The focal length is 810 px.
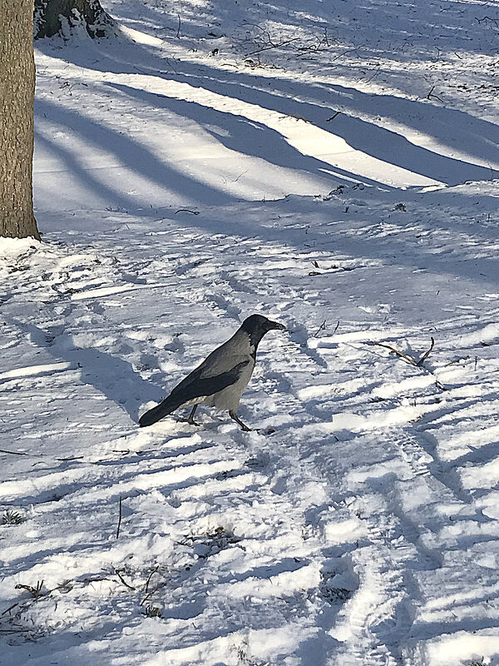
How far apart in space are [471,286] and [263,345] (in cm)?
174

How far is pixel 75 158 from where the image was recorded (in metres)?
10.4

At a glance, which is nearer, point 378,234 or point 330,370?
point 330,370

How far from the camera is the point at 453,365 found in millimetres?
4539

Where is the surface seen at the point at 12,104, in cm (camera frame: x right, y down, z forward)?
(-195, -188, 663)

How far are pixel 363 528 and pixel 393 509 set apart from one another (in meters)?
0.19

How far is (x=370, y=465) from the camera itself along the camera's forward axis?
3.55 m

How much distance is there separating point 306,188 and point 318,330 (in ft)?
15.9

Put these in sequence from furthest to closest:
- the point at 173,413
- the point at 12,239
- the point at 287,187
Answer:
the point at 287,187
the point at 12,239
the point at 173,413

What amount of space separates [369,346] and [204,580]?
7.55 feet

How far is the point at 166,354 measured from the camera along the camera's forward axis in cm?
479

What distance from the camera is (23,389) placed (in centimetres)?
437

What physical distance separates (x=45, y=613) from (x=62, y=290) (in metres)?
3.66

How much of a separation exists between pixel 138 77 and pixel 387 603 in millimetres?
12647

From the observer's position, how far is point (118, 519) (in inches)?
126

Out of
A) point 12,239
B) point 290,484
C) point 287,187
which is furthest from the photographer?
point 287,187

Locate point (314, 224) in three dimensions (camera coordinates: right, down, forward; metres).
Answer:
(0.62, -1.04, 7.70)

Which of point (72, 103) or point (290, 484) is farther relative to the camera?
point (72, 103)

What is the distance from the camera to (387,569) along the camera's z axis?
2.90 metres

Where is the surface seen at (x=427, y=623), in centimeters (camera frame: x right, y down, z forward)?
(58, 95, 264)

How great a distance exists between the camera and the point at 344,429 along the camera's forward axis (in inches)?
153

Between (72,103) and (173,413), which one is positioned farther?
(72,103)

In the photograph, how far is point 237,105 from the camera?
12836 mm
